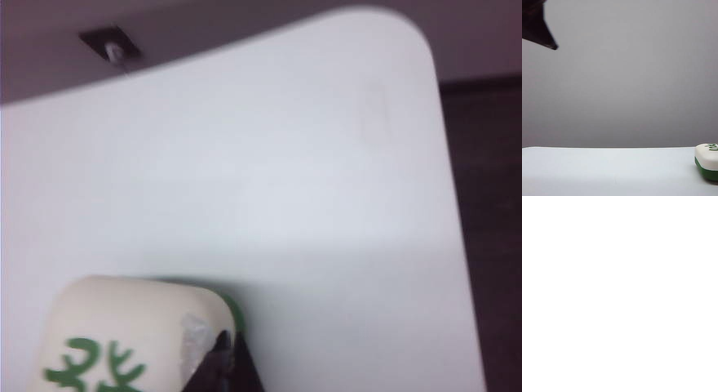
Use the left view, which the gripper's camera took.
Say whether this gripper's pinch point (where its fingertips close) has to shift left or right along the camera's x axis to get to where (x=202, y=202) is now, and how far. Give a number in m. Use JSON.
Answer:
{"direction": "left", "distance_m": 0.034}

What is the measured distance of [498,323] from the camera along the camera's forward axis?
822 millimetres

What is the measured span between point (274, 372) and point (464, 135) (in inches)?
36.90

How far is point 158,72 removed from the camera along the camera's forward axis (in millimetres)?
293

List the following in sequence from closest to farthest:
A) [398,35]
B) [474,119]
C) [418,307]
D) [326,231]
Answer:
[418,307], [326,231], [398,35], [474,119]

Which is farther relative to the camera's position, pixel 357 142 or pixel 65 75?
pixel 65 75

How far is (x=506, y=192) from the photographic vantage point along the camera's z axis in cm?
88.8

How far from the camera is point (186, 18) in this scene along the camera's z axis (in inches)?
27.85

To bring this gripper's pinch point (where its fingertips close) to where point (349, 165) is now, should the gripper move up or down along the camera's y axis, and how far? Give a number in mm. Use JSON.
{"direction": "up", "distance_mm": 56}

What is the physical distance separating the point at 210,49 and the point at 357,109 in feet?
2.065

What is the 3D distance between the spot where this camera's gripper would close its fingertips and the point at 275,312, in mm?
126

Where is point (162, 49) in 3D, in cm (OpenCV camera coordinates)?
(-22.0, -31.1, 79.7)

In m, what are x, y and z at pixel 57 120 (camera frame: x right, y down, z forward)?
(-0.173, -0.062, 0.309)

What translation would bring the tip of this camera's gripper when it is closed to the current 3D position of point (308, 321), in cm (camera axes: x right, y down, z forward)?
(3.3, 3.5, 11.4)

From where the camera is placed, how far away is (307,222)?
8.98 inches

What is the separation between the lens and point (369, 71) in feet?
0.810

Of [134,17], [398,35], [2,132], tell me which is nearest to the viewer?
[398,35]

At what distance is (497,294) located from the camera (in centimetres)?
83.7

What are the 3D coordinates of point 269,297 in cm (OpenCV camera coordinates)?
(0.2, 6.1, 22.0)

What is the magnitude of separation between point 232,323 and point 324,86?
0.542 feet

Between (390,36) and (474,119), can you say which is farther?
(474,119)

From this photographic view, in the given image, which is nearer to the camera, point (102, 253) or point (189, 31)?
point (102, 253)

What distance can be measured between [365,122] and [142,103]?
170 millimetres

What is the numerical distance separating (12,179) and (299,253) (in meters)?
0.244

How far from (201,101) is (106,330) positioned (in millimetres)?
172

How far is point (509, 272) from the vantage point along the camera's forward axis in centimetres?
84.1

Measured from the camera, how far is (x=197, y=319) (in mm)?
166
